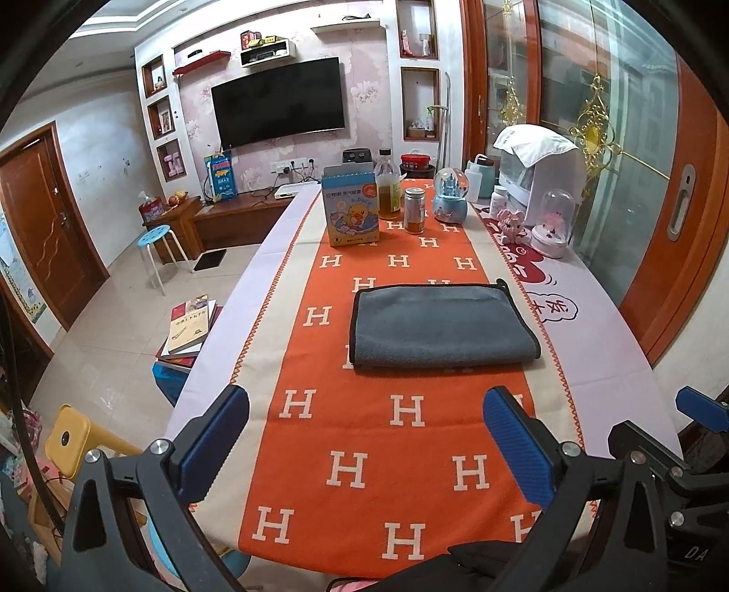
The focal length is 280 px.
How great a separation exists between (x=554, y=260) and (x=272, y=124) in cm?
224.6

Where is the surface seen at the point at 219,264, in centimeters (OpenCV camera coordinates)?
(-118.6, -36.8, 209.6)

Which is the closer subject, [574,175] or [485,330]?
[485,330]

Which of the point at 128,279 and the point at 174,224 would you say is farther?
the point at 128,279

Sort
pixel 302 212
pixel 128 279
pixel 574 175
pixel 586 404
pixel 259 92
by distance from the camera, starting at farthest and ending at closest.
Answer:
1. pixel 128 279
2. pixel 259 92
3. pixel 302 212
4. pixel 574 175
5. pixel 586 404

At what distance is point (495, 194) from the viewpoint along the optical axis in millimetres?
706

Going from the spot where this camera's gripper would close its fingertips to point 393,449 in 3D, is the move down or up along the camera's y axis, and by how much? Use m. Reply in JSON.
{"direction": "down", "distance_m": 0.139}

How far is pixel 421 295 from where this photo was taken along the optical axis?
0.504 meters

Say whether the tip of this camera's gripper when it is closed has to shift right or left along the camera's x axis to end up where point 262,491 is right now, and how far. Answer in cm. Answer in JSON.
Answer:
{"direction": "left", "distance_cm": 12.3}

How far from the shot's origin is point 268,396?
378 mm

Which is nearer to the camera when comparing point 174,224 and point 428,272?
point 428,272

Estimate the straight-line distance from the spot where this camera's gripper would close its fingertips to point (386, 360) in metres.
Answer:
0.263

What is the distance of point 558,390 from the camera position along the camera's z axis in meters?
0.338

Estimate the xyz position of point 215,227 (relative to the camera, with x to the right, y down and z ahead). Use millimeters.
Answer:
(-1289, -709, 2146)

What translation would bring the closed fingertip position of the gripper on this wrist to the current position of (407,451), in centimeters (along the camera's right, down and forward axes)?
(5.5, 14.0, 18.0)

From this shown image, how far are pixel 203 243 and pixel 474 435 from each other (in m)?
2.637

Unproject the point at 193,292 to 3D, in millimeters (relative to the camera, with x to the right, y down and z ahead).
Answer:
(-1283, -126, 1847)

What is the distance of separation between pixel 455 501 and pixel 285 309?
42.3cm

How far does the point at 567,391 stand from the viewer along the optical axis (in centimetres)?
33.4

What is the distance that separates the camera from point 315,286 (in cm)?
56.2

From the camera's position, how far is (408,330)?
43.9 cm

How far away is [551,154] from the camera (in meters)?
0.525

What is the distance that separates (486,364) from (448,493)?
0.197m

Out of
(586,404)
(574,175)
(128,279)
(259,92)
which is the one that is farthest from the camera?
(128,279)

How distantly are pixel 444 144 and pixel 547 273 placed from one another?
5.800 feet

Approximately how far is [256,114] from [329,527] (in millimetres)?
2540

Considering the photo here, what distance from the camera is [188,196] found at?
2185mm
